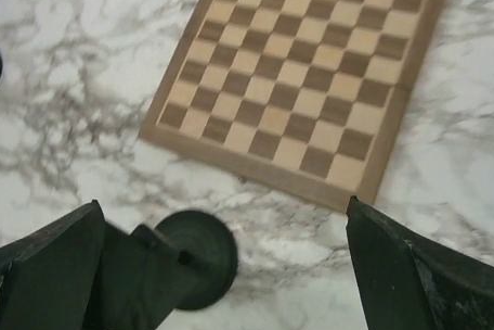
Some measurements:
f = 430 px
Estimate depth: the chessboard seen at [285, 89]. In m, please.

The chessboard seen at [285, 89] sits about 0.483 m away.

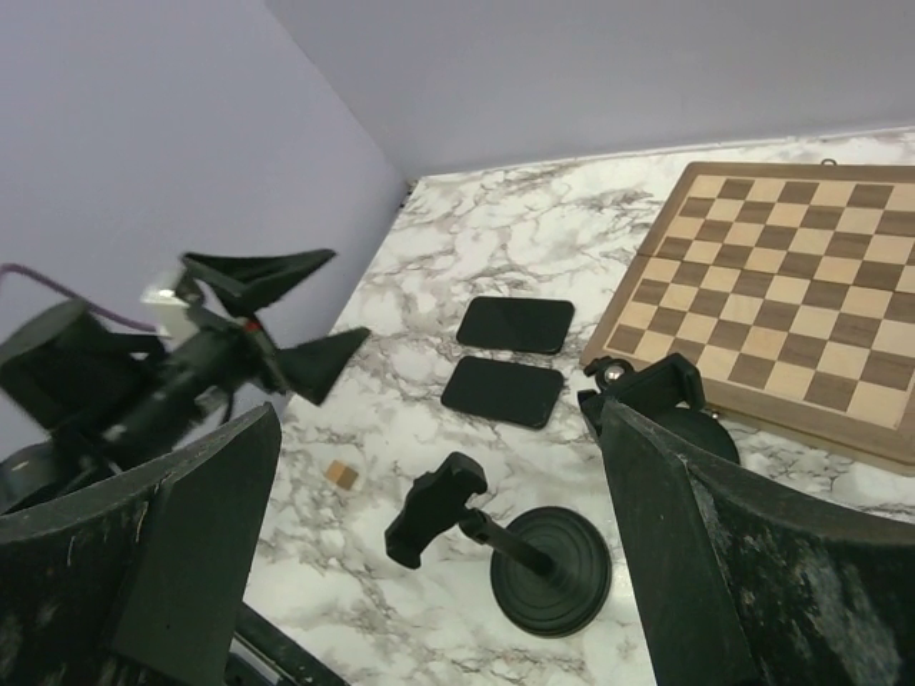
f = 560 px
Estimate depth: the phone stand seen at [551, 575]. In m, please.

The phone stand seen at [551, 575] sits about 0.489 m away.

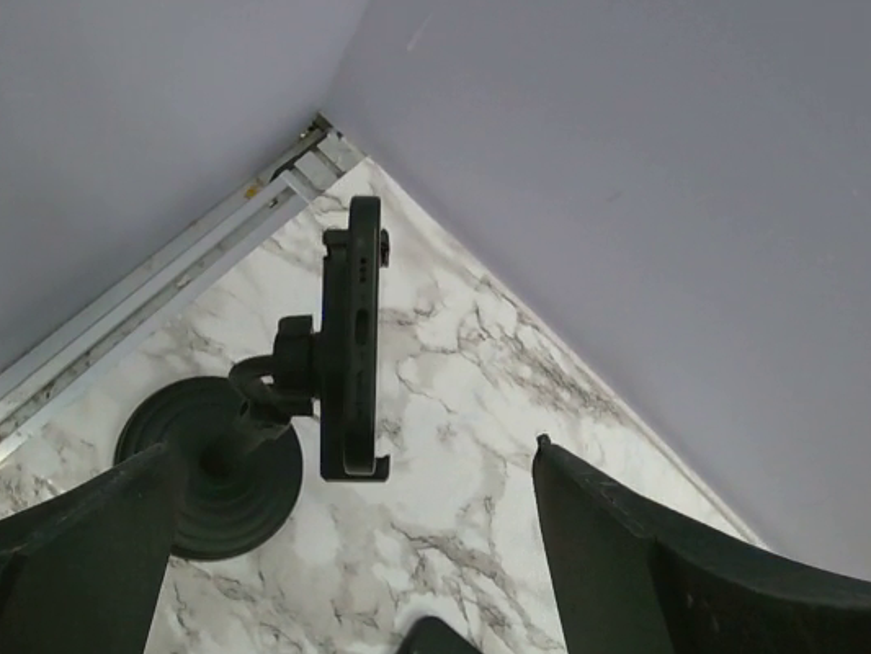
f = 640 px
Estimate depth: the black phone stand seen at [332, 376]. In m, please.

The black phone stand seen at [332, 376] sits about 0.180 m away.

